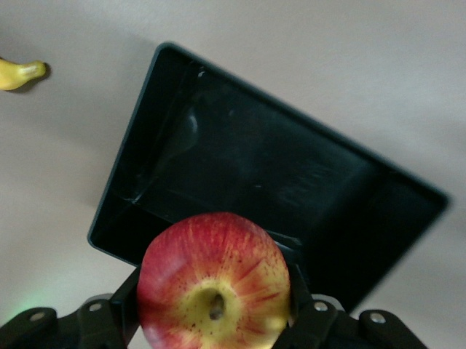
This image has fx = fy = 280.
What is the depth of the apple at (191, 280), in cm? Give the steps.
Physical size ~ 6.6 cm
Endpoints: (138, 280), (289, 280)
Apparent size = 289 - 138 = 151 px
Distance from the camera = focal length * physical size / apparent size = 280 * 6.6 / 151 = 12.2 cm
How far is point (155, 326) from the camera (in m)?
0.12
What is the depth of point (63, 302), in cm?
49.6
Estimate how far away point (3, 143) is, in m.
0.40
